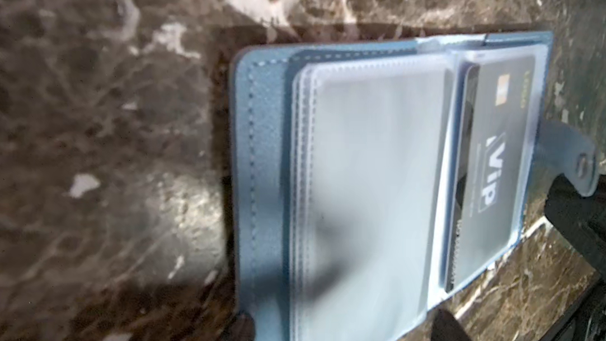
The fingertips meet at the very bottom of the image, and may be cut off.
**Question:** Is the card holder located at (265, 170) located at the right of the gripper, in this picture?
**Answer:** Nope.

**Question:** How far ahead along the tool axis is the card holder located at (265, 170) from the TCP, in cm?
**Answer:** 1.0 cm.

